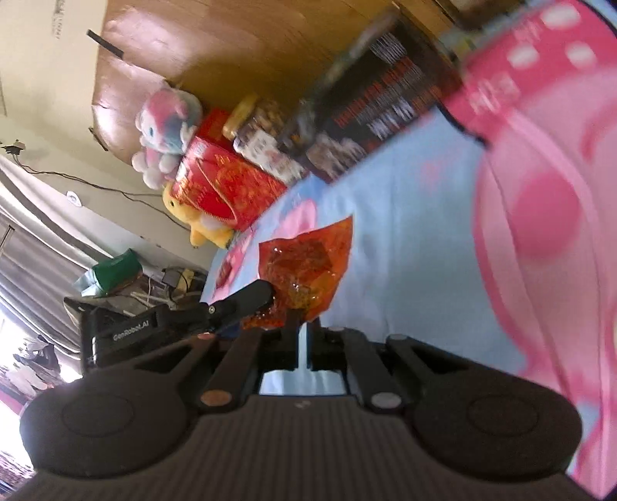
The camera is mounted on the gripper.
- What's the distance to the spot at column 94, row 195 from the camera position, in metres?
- 0.752 m from the camera.
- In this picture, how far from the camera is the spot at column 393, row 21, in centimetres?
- Depth: 16.5 cm.
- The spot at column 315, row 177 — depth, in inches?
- Around 15.8 in.
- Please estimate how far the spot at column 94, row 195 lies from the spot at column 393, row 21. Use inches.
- I get 37.4 in.
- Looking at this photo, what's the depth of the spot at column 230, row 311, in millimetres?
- About 198 mm.
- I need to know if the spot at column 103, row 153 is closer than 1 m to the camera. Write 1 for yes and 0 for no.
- 1
